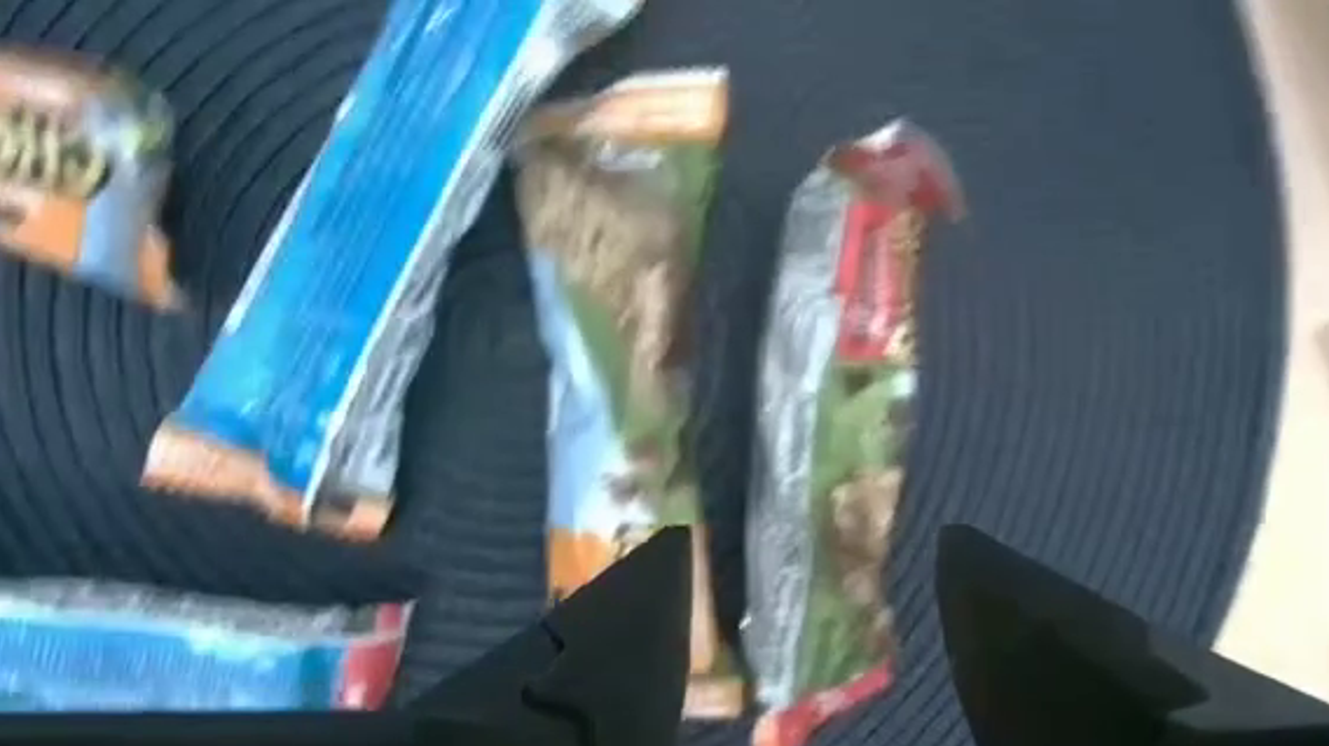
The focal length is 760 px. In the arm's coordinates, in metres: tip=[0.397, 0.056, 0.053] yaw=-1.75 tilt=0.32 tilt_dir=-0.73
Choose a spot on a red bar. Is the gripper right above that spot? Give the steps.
Red bar: pixel (838, 422)
Spot straight below the gripper: (762, 501)
Gap right in the picture: about 0.016 m
Gap up in the picture: about 0.015 m
Picture right, in the arm's axes = (cos(yaw), sin(yaw)) = (cos(-1.75), sin(-1.75)) = (-0.178, -0.984)
Picture up, in the arm's axes = (-sin(yaw), cos(yaw)) = (0.984, -0.178)
Move = gap right * picture right + gap up * picture up = 0.016 * (-0.178, -0.984) + 0.015 * (0.984, -0.178) = (0.012, -0.018) m
Goal = tip + move = (0.397, 0.056) + (0.012, -0.018) = (0.409, 0.038) m
Length of the move = sqrt(0.012^2 + (-0.018)^2) = 0.022 m
Lined up (within 0.02 m)? 0.022 >= 0.02, so no
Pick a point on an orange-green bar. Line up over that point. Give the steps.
Orange-green bar: pixel (618, 351)
Spot straight below the gripper: (762, 501)
Gap right in the picture: about -0.027 m
Gap up in the picture: about 0.029 m
Picture right, in the arm's axes = (cos(yaw), sin(yaw)) = (cos(-1.75), sin(-1.75)) = (-0.178, -0.984)
Picture up, in the arm's axes = (-sin(yaw), cos(yaw)) = (0.984, -0.178)
Move = gap right * picture right + gap up * picture up = -0.027 * (-0.178, -0.984) + 0.029 * (0.984, -0.178) = (0.033, 0.021) m
Goal = tip + move = (0.397, 0.056) + (0.033, 0.021) = (0.430, 0.077) m
Length of the move = sqrt(0.033^2 + 0.021^2) = 0.039 m
Lined up already (within 0.02 m)? 0.039 >= 0.02, so no
